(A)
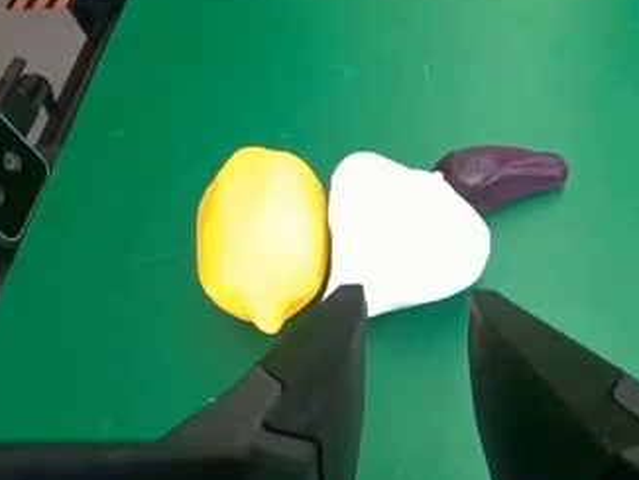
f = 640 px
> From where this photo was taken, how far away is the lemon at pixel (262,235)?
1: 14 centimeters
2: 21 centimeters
2
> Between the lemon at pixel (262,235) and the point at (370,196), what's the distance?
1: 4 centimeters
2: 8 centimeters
1
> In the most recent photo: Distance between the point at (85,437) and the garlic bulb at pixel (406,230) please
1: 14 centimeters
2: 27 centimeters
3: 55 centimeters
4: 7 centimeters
1
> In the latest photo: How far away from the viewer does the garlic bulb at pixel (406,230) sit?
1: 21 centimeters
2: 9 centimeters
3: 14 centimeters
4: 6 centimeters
1
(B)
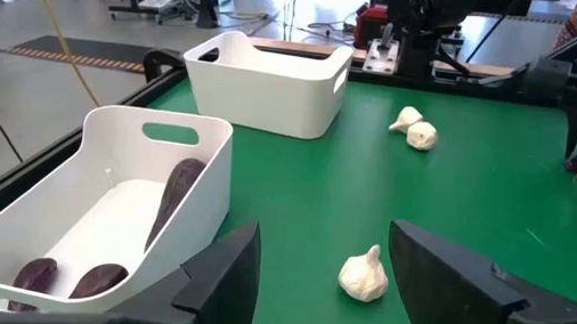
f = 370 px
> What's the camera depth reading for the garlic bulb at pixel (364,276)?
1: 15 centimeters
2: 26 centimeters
2
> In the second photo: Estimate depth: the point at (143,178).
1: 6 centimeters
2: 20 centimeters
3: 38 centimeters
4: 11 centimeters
3
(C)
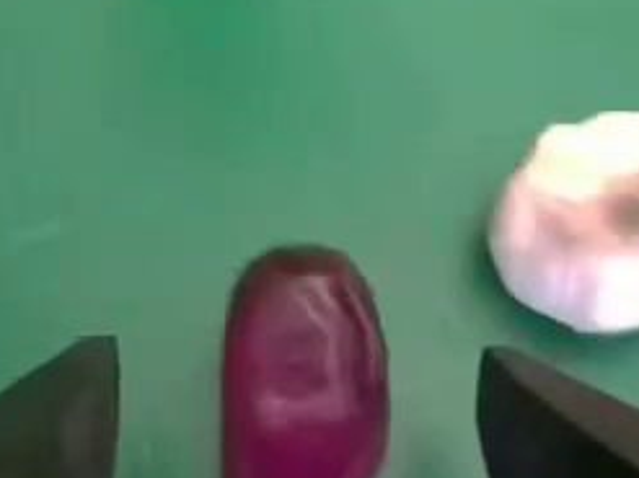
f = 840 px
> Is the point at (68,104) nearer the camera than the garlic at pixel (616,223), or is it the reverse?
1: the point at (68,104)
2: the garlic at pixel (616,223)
2
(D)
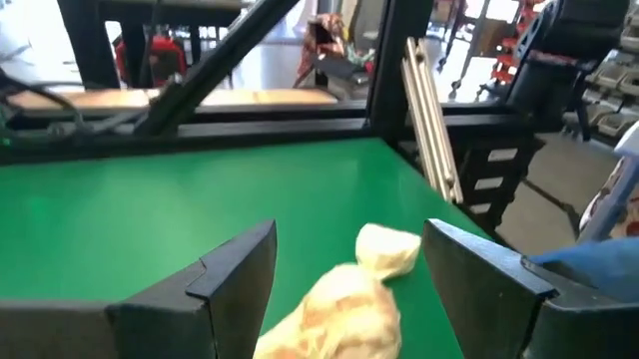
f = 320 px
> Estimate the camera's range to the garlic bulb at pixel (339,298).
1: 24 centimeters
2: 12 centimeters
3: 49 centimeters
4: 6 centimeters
2
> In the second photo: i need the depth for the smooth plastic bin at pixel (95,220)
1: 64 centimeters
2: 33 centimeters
2
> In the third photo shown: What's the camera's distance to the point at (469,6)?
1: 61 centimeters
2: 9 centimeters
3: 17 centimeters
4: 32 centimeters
3
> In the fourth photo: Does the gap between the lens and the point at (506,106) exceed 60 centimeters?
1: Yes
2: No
2
